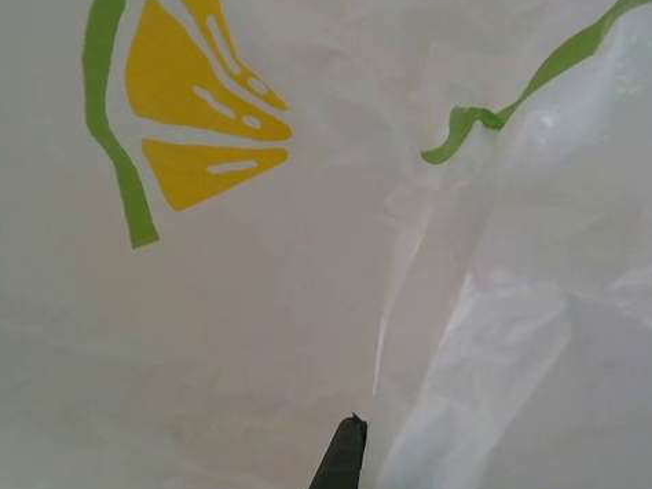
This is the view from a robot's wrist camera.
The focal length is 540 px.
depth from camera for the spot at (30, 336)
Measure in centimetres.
That's 16.2 centimetres.
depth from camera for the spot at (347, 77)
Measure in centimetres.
That's 21.9 centimetres.
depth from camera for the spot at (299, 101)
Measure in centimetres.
That's 21.3 centimetres.
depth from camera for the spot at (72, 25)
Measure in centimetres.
That's 17.7 centimetres.
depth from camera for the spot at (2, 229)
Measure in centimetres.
That's 16.3 centimetres.
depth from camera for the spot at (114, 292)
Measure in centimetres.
That's 17.6 centimetres.
